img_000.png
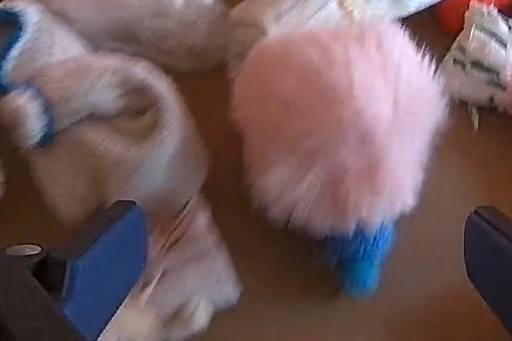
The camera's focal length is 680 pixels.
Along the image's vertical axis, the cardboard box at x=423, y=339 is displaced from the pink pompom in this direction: down.
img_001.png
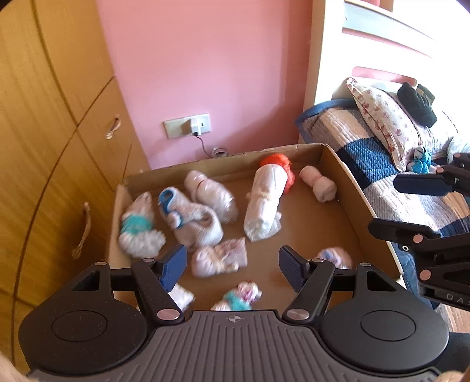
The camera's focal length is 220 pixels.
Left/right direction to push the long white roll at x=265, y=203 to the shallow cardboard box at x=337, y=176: right.
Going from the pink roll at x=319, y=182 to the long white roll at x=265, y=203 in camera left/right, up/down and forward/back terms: 3.1 inches left, 1.1 inches down and 1.4 inches back.
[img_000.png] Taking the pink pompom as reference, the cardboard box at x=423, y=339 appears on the right side in the photo.
